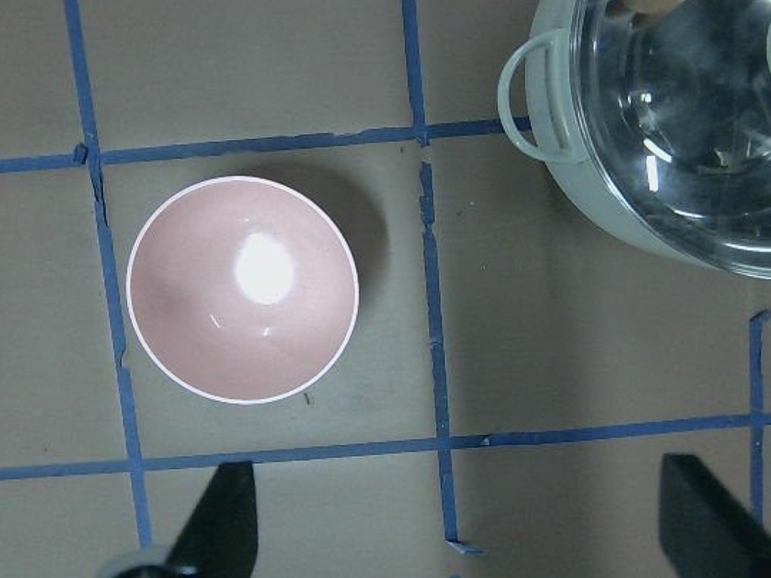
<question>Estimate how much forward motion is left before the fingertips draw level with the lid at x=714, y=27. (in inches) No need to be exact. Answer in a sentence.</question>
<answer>The gripper's remaining advance to be level with the lid at x=714, y=27 is 11 in.</answer>
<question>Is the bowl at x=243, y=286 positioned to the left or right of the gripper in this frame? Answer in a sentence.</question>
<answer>The bowl at x=243, y=286 lies to the gripper's left.</answer>
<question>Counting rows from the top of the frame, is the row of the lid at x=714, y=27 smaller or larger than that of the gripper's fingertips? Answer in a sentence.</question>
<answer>The row number is smaller for the lid at x=714, y=27.</answer>
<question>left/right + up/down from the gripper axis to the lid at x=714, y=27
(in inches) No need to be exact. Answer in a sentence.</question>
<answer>To line the gripper up with the lid at x=714, y=27 in its own frame, it should move 7 in right and 6 in up.</answer>
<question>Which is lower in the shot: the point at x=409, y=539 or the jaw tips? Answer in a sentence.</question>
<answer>The point at x=409, y=539 is lower in the shot.</answer>
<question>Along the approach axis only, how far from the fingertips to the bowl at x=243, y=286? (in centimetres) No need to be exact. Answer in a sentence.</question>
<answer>Moving straight along its axis, the tool tip reaches the level of the bowl at x=243, y=286 after 32 cm.</answer>
